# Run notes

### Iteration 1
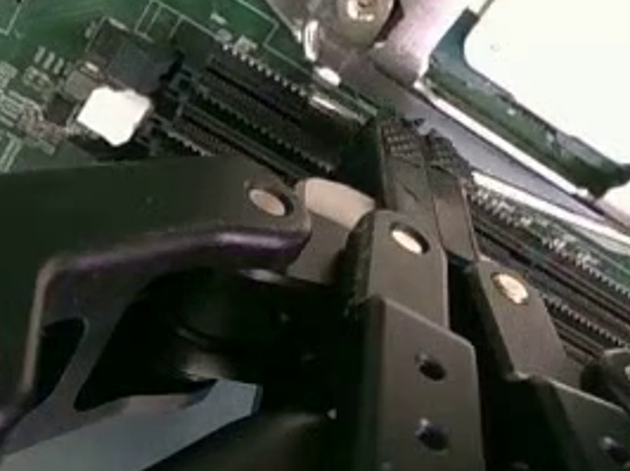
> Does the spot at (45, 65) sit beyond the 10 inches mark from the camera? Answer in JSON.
{"result": false}
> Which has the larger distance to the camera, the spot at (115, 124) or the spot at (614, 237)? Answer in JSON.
{"result": "spot at (614, 237)"}
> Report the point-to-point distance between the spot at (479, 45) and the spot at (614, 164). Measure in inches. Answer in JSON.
{"result_in": 1.3}
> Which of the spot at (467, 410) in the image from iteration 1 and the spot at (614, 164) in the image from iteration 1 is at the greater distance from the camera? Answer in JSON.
{"result": "spot at (614, 164) in the image from iteration 1"}
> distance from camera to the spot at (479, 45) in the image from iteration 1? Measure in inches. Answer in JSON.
{"result_in": 5.8}

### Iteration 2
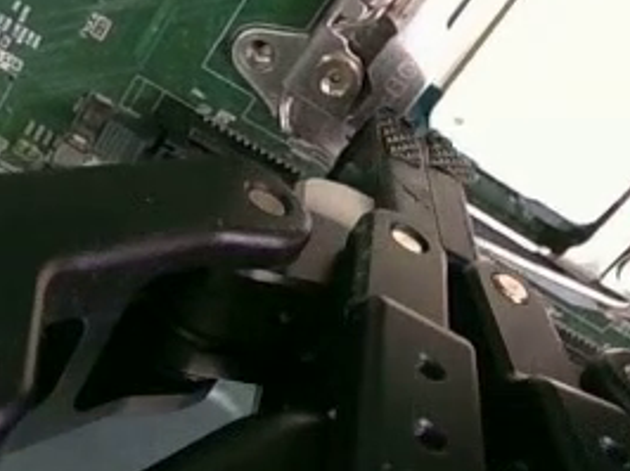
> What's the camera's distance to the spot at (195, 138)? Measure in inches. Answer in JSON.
{"result_in": 6.5}
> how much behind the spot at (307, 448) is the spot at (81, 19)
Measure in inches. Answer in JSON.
{"result_in": 3.0}
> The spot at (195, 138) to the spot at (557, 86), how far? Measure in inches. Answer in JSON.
{"result_in": 2.5}
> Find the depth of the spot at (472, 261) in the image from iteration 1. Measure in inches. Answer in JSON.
{"result_in": 5.0}
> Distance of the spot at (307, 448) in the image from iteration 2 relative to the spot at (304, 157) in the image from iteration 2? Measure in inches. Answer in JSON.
{"result_in": 3.7}
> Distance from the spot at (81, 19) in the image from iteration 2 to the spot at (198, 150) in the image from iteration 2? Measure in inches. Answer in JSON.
{"result_in": 1.2}
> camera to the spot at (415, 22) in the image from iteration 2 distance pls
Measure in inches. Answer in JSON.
{"result_in": 6.0}
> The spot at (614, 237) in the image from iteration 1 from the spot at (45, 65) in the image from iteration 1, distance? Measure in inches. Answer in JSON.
{"result_in": 4.2}
